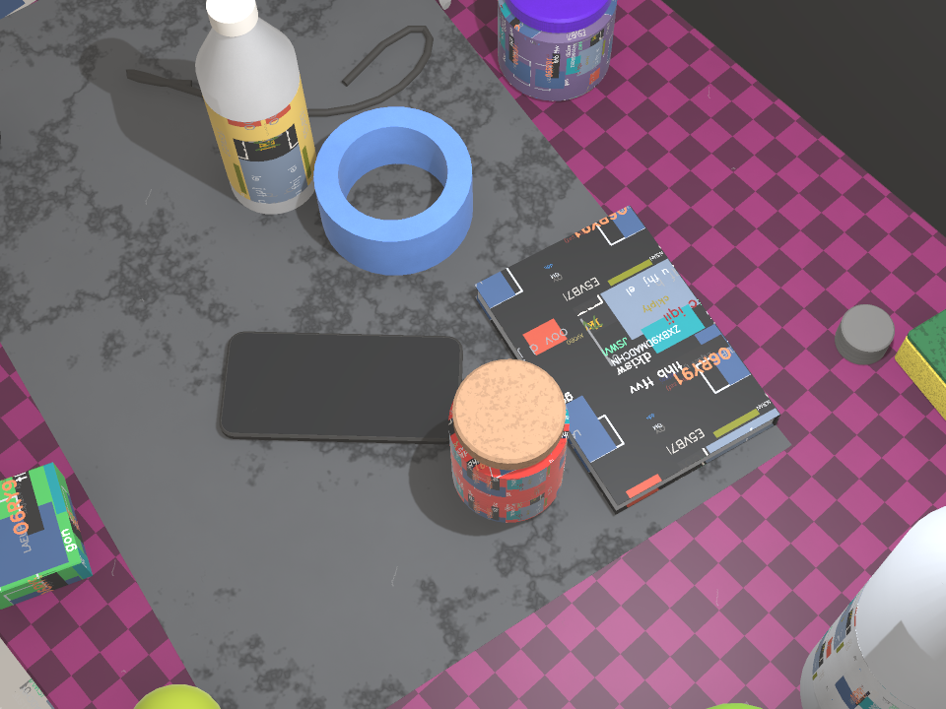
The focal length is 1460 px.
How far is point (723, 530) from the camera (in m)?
0.949
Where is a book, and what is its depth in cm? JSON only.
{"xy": [628, 356], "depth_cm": 98.1}
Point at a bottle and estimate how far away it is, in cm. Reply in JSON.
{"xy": [256, 108], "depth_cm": 93.6}
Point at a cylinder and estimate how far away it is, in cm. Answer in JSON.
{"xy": [864, 334], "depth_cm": 98.1}
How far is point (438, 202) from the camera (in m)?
1.000
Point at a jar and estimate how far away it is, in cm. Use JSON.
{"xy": [508, 440], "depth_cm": 86.1}
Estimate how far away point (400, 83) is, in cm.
109.3
